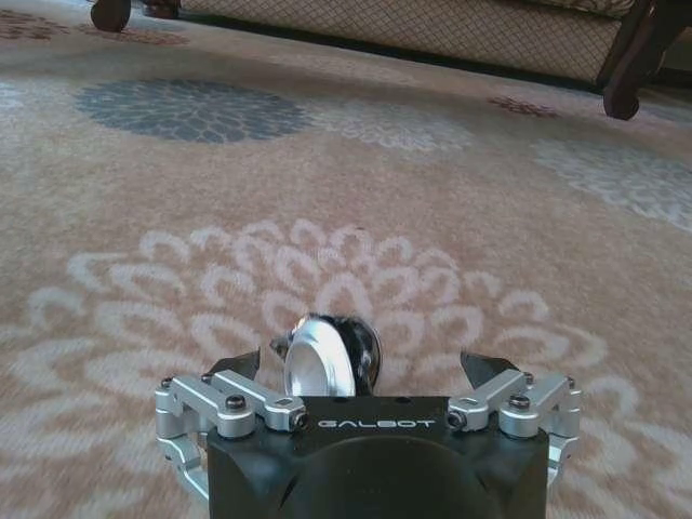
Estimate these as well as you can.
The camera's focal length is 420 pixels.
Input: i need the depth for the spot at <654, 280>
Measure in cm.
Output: 42.8 centimeters
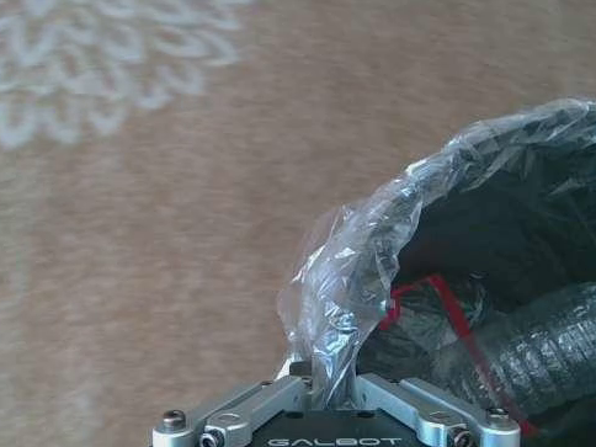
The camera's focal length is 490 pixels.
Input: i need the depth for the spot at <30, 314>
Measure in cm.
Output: 40.1 centimeters
